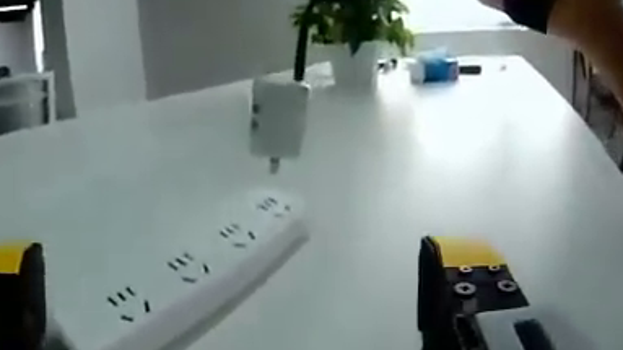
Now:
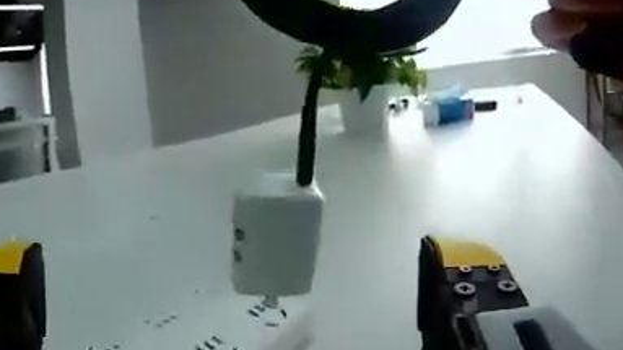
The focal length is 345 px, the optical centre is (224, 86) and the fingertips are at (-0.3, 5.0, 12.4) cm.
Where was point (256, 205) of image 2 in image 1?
[266, 87]
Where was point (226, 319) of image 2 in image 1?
[241, 212]
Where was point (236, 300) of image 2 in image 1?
[247, 194]
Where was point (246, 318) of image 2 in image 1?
[257, 211]
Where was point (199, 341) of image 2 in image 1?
[221, 226]
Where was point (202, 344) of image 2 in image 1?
[223, 229]
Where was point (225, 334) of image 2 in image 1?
[240, 222]
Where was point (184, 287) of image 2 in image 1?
[185, 213]
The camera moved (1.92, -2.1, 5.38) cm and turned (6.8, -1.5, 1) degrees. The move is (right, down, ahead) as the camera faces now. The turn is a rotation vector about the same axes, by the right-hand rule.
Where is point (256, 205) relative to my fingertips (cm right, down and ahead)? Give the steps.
Same point in image 1: (266, 87)
Lens distortion: small
With the camera's turn undone = (266, 87) rotated by (-6.8, 1.5, -1) degrees = (276, 127)
Disparity in y = 127 - 205 = -78 px
Pixels from centre = 127 - 86 = 41 px
Depth = (focal length · move down - pixels from centre · move ahead) / disparity = (345 · (-2.1) - 41 · 5.38) / (-78) = (-724.5 - 220.58) / (-78) = -945.08 / (-78) = 12.1 cm
Right of the camera ≈ 1.2 cm
Down from the camera ≈ 4.4 cm
Offset = (right, down, depth) - fingertips = (1.2, 4.4, 12.1) - (-0.3, 5.0, 12.4) = (1.5, -0.6, -0.3) cm
Between the fingers? yes
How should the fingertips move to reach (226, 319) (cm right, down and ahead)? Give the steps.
Same point in image 1: (241, 212)
Lens distortion: too large to triangulate
Estimated depth ≈ 17.5 cm
Right of the camera ≈ 0.2 cm
Down from the camera ≈ 14.2 cm
Offset = (right, down, depth) - fingertips = (0.2, 14.2, 17.5) - (-0.3, 5.0, 12.4) = (0.5, 9.2, 5.1) cm
Between the fingers? no
